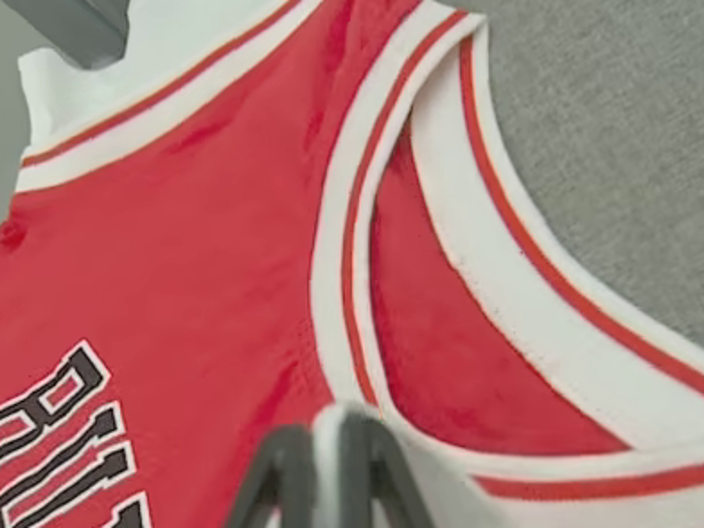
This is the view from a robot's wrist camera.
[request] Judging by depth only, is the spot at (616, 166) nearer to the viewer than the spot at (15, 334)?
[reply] yes
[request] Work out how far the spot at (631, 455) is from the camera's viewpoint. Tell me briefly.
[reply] 165 millimeters from the camera.
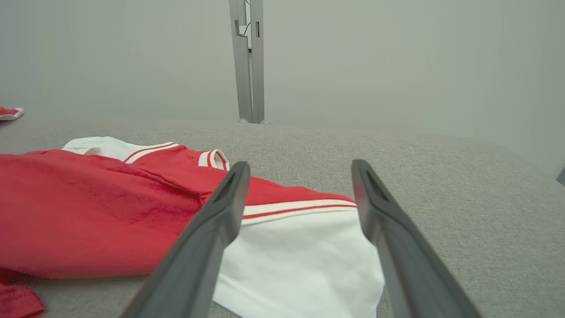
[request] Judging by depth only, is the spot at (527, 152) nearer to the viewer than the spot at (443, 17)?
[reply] no
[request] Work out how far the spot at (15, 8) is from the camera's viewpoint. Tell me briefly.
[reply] 644 millimeters from the camera.
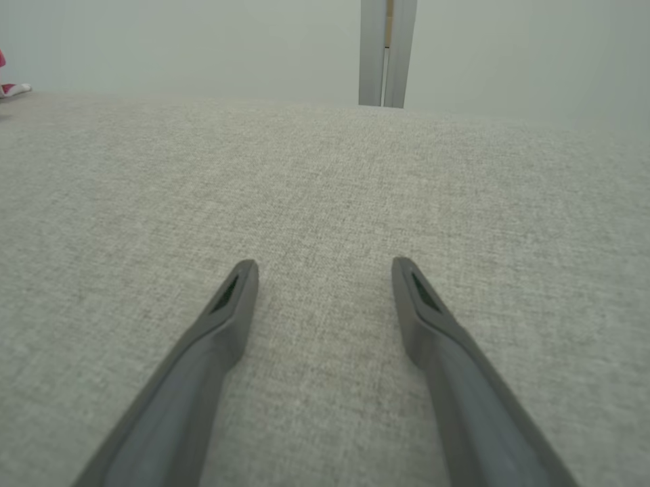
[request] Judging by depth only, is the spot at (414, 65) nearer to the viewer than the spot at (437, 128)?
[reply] no
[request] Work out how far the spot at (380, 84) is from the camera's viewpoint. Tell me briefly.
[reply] 534 millimeters from the camera.
